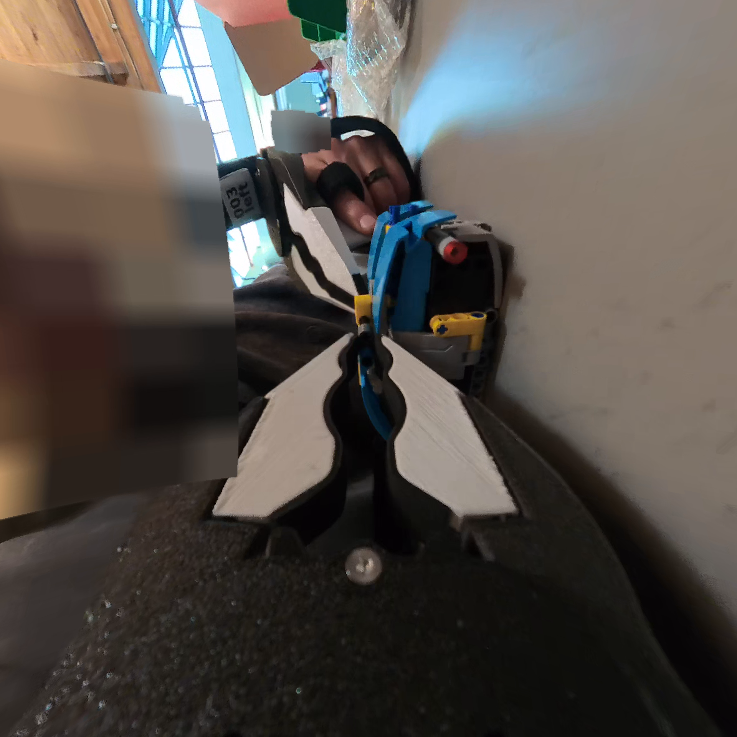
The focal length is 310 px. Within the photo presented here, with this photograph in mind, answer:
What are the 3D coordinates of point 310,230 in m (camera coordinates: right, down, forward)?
(-0.035, -0.084, 0.188)

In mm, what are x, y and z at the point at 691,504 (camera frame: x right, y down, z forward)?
(68, 29, 65)

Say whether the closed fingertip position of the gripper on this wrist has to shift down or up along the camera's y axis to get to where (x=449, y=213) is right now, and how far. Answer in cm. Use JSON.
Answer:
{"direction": "up", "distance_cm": 4.6}

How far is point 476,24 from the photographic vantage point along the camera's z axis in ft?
0.461

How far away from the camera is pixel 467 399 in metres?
0.094

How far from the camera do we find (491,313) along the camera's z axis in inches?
5.37

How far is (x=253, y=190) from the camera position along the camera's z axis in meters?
0.256

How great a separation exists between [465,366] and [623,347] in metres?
0.073

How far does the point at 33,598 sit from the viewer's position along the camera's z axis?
23.3 cm

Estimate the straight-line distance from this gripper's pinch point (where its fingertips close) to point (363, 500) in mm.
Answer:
197

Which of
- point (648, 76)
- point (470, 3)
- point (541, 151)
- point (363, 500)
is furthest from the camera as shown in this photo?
point (363, 500)

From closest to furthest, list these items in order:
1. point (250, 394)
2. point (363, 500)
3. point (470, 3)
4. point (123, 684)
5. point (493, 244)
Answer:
point (123, 684), point (493, 244), point (470, 3), point (363, 500), point (250, 394)

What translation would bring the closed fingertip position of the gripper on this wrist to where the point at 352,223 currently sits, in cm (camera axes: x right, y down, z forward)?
(-0.9, -7.8, 4.7)

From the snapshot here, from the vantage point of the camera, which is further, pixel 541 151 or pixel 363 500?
pixel 363 500

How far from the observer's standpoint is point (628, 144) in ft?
0.237

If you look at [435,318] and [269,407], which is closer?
[269,407]

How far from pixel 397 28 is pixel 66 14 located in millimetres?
5573

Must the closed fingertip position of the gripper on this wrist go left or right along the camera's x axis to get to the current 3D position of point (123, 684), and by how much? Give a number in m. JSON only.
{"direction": "left", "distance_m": 0.031}

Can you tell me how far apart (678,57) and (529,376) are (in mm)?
88

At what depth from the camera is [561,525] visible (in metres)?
0.061

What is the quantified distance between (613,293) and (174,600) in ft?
0.369

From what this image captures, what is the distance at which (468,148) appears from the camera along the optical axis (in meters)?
0.160

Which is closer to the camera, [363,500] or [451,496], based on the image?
[451,496]

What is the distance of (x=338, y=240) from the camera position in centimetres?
18.2

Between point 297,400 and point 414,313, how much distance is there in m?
0.070

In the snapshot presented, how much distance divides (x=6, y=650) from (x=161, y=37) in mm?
7026

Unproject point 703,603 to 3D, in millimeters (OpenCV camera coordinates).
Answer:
(69, 49, 64)
